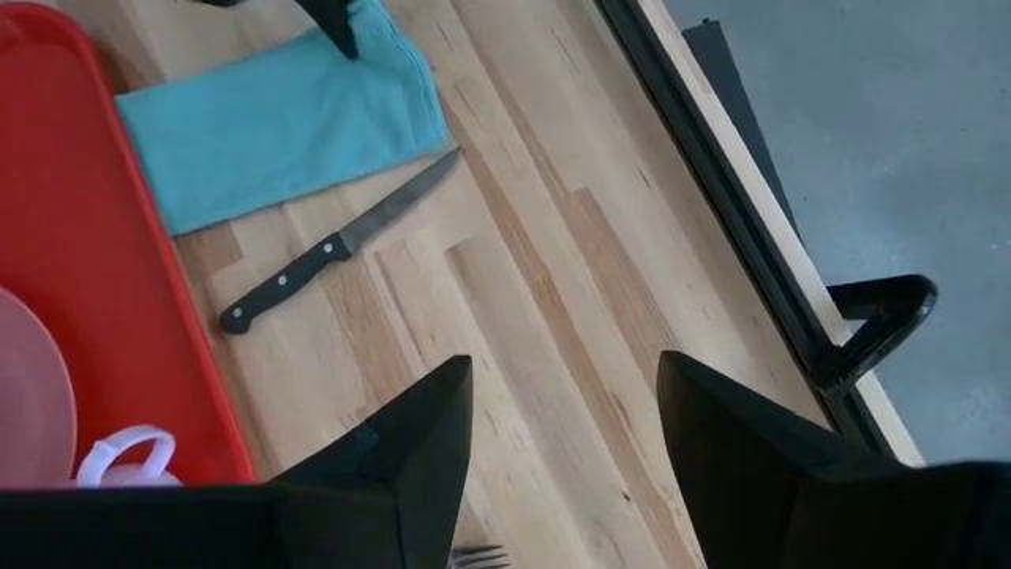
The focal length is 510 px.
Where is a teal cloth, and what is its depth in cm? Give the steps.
Position in the image: (296, 119)
Opposite edges: (146, 174), (425, 64)
Size in the image = sqrt((425 - 146)^2 + (174 - 64)^2) = 300 px
Actual size: about 22.4 cm
Distance = focal length * actual size / size in the image = 510 * 22.4 / 300 = 38.1 cm
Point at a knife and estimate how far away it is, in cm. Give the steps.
Position in the image: (335, 250)
Opposite edges: (222, 330), (456, 163)
Size in the image = sqrt((456 - 222)^2 + (330 - 163)^2) = 287 px
Actual size: about 20.5 cm
Distance = focal length * actual size / size in the image = 510 * 20.5 / 287 = 36.4 cm
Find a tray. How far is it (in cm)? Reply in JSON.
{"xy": [89, 266], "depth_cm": 37.8}
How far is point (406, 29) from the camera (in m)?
0.39
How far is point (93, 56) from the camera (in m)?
0.38
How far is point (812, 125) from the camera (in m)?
1.20
